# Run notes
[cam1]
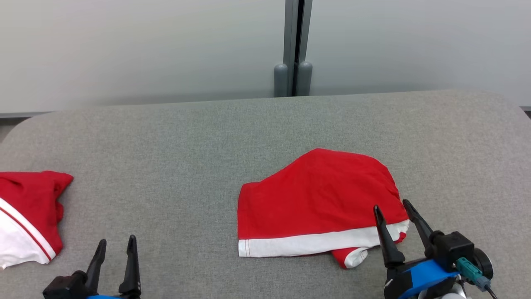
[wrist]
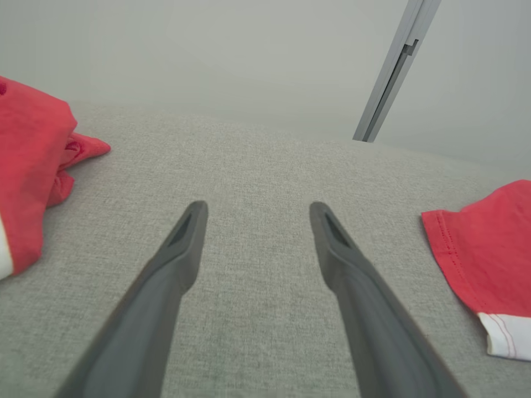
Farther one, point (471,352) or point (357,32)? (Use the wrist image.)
Point (357,32), by depth.
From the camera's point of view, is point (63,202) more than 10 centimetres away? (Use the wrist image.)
yep
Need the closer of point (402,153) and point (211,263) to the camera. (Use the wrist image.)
The closer one is point (211,263).
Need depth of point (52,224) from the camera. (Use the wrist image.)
Estimated at 19.1 centimetres.
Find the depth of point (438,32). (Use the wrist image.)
57.0 centimetres or so.
